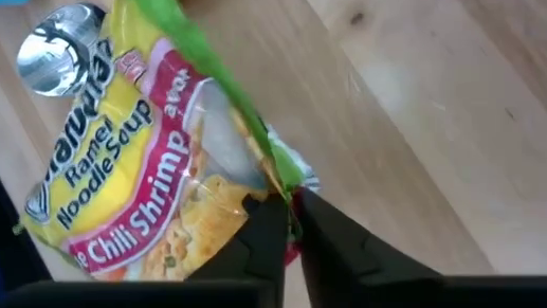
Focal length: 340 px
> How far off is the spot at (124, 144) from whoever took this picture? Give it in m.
Roughly 0.123 m
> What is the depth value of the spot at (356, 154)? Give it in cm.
Roughly 11.7 cm
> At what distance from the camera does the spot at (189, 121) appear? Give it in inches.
Roughly 4.3 in
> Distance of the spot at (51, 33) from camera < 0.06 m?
No
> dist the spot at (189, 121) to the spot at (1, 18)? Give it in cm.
Roughly 19.8 cm
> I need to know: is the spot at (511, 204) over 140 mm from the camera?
No
